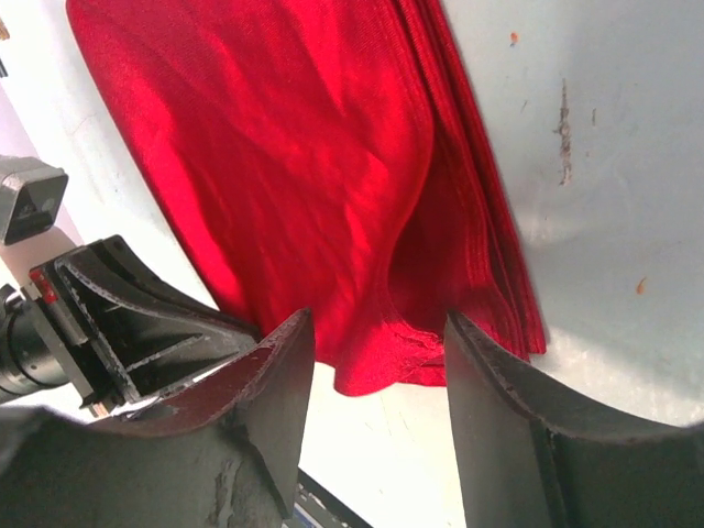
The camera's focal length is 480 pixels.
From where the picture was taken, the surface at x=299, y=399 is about 119 millimeters away.
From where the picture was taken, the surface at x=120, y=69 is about 264 millimeters away.
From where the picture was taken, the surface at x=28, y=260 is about 287 millimeters away.
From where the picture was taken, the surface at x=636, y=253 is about 106 millimeters away.
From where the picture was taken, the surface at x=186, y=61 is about 221 millimeters away.
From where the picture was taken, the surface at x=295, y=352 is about 111 millimeters away.
